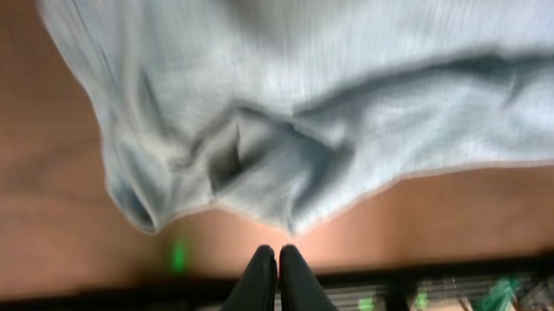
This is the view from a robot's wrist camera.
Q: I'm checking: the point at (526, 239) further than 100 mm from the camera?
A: yes
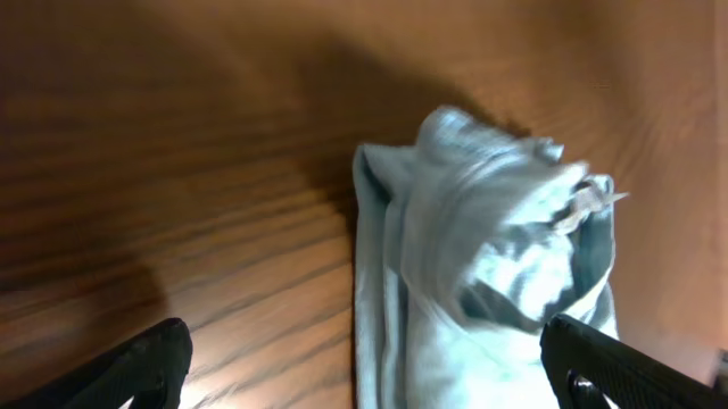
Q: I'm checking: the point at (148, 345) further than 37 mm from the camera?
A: yes
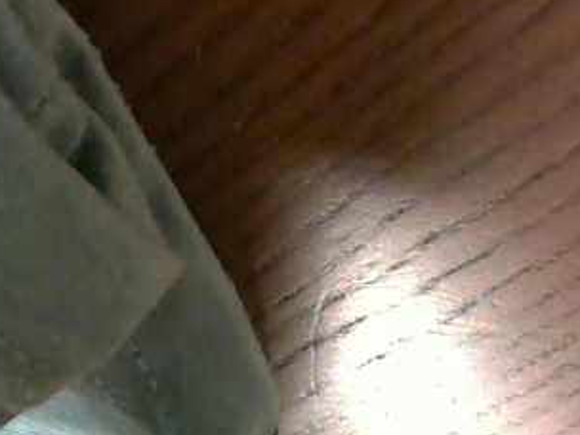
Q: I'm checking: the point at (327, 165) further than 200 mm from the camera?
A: no
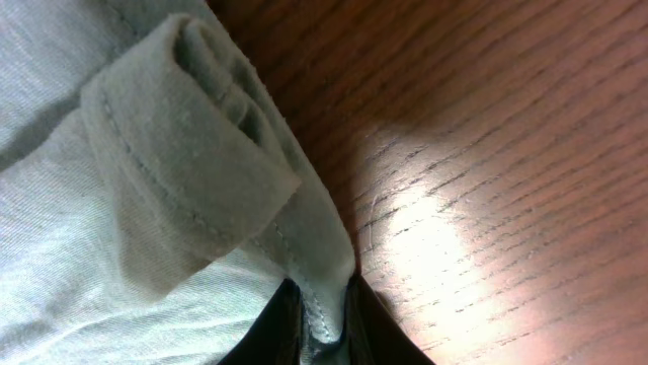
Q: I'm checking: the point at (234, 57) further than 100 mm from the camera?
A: no
